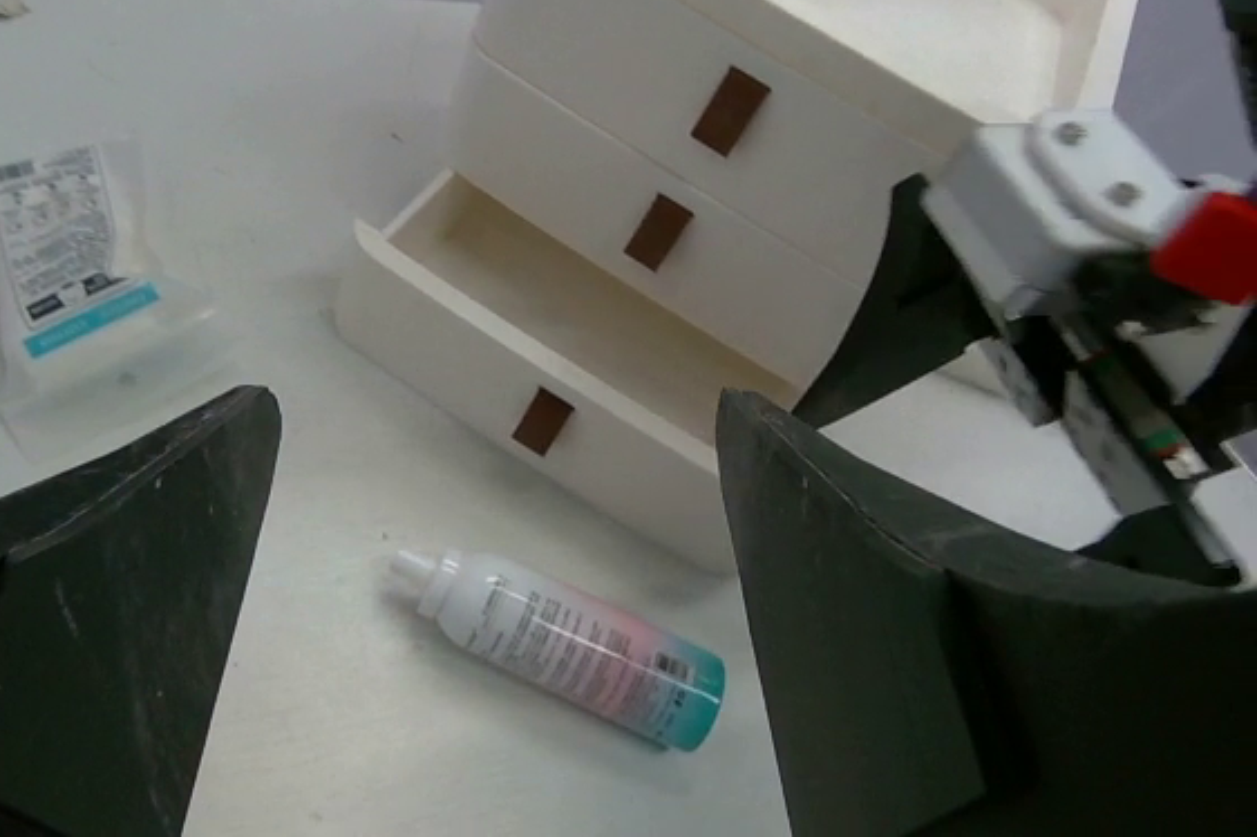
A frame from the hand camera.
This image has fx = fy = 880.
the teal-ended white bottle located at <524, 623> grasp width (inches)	1.7
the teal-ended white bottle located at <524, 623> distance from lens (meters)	0.378
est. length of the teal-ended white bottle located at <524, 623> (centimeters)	15.5
